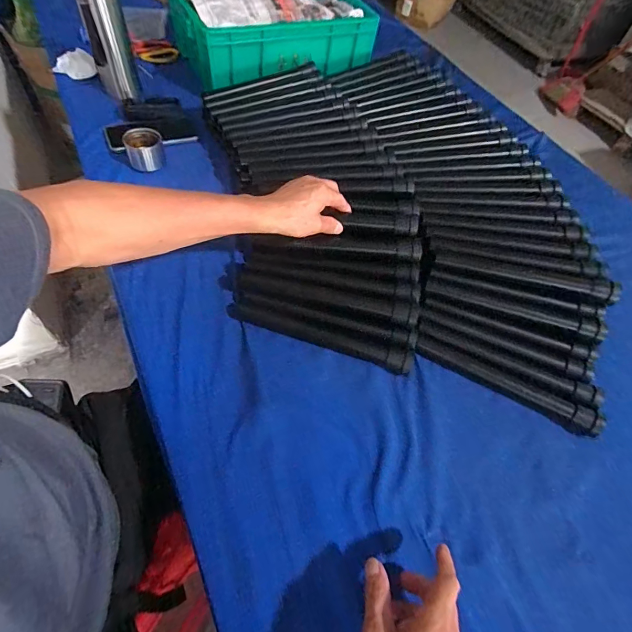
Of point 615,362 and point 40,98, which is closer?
point 615,362

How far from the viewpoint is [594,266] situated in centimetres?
54.4

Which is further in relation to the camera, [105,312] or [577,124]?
[577,124]

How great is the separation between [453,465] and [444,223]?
362mm

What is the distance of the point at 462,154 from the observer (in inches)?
27.64

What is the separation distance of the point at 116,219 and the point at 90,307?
105.7 cm

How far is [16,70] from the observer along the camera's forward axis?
129.4cm

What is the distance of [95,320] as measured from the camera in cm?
126.7

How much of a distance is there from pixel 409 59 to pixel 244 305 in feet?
2.350

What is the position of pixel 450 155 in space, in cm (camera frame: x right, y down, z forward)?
(24.3, -29.1, 70.0)

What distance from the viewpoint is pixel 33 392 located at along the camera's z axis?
49.6 cm

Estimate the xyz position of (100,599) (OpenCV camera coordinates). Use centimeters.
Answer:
(-19.9, 26.2, 35.6)

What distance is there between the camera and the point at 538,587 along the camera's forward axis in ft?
1.303

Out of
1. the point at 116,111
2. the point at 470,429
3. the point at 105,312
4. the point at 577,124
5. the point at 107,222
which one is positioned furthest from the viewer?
the point at 577,124

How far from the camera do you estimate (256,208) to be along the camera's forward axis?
18.82 inches

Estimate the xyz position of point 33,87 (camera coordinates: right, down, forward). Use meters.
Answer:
(-0.968, -0.781, 1.323)

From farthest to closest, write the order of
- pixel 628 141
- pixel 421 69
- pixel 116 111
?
pixel 628 141, pixel 421 69, pixel 116 111

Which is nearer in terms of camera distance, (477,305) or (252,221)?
(252,221)

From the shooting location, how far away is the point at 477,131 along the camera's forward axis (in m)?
0.735

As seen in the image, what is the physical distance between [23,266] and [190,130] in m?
0.577

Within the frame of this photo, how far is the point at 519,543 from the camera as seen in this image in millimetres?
416

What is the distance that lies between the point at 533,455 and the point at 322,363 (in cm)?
28.4

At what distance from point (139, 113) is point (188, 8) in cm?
23.2
